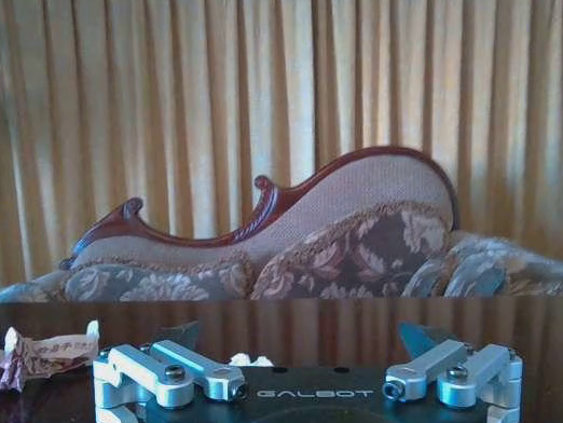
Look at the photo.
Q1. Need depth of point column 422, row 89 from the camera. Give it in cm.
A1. 228 cm

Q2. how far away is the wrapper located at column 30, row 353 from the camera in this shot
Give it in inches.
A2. 16 in

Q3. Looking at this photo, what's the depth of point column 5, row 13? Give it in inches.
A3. 90 in

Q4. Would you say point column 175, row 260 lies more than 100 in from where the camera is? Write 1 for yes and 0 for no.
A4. 0

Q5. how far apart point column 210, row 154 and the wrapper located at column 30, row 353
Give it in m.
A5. 1.96 m

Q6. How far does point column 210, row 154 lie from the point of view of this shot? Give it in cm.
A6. 230 cm

